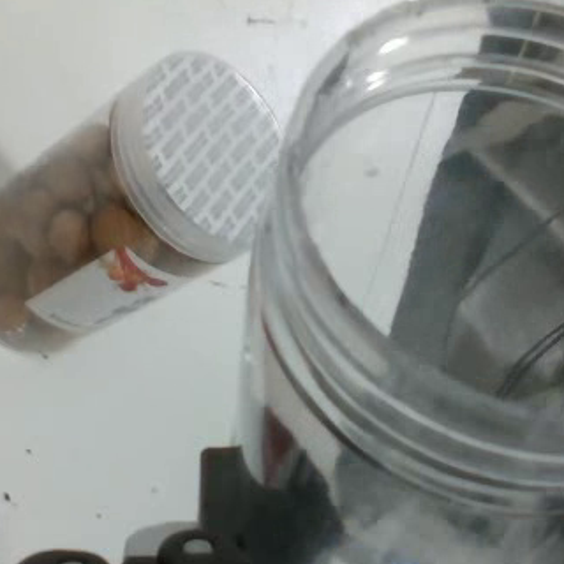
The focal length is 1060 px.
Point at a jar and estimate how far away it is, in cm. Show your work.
Position in the image: (148, 194)
Endpoints: (63, 140), (178, 283)
Apparent size = √((178 - 63)² + (283 - 140)²) = 184 px
Physical size ≈ 6.0 cm
Distance from the camera = focal length × physical size / apparent size = 1060 × 6.0 / 184 = 34.6 cm
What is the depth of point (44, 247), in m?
0.356
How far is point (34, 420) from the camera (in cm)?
40.3
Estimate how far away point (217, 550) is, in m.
0.145
